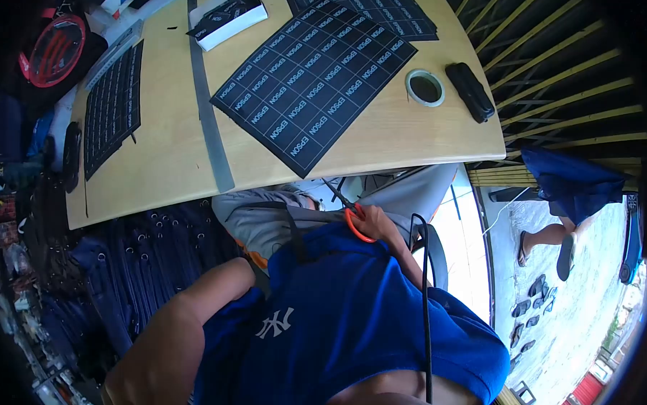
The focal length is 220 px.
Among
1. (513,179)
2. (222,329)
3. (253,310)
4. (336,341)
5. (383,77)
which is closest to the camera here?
(336,341)

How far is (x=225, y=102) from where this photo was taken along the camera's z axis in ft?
0.996

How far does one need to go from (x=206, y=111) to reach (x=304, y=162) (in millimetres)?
189

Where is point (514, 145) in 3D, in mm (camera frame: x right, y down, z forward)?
(750, -232, 599)

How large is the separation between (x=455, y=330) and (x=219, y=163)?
15.31 inches

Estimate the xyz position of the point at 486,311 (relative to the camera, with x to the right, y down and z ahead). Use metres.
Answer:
(1.102, 0.719, 1.047)

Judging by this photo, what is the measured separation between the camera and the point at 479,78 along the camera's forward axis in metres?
0.268

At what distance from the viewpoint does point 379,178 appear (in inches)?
40.54

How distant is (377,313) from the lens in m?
0.207

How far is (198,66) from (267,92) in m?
0.165

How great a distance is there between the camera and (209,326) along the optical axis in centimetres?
20.1

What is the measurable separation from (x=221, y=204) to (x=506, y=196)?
139.3 centimetres

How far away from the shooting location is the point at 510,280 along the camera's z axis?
103.3 centimetres

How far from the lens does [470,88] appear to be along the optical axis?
0.856ft

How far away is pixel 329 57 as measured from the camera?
11.45 inches

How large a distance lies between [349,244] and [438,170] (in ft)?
1.041

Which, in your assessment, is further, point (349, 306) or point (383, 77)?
point (383, 77)

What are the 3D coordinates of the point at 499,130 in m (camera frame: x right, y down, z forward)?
(0.313, -0.131, 0.283)

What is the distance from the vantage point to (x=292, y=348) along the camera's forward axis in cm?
17.5

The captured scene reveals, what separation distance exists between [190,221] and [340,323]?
0.769 metres

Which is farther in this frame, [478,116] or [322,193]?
[322,193]

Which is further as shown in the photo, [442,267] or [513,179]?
[513,179]

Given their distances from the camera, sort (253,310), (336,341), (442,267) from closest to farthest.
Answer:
1. (336,341)
2. (253,310)
3. (442,267)
